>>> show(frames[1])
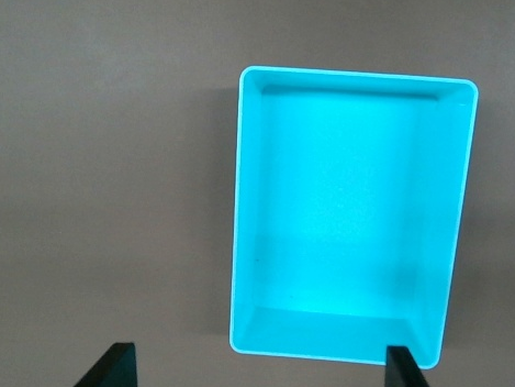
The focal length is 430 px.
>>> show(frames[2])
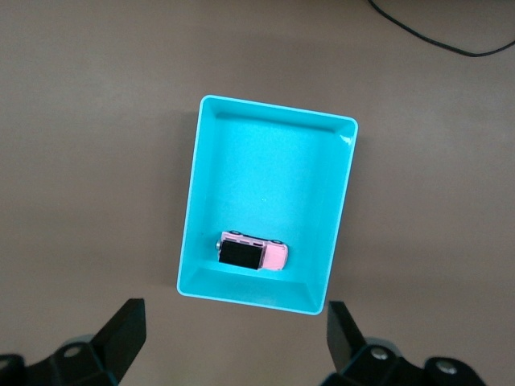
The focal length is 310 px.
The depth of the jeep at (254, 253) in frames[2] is 21.4 inches.
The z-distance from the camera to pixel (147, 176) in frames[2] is 23.0 inches.
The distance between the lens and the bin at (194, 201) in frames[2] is 20.5 inches.
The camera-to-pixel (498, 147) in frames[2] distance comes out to 22.6 inches.
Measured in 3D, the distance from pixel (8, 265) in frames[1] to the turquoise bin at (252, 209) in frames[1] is 14.5 inches.
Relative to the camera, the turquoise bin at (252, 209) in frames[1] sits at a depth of 20.8 inches.
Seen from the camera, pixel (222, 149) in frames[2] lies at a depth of 22.6 inches.
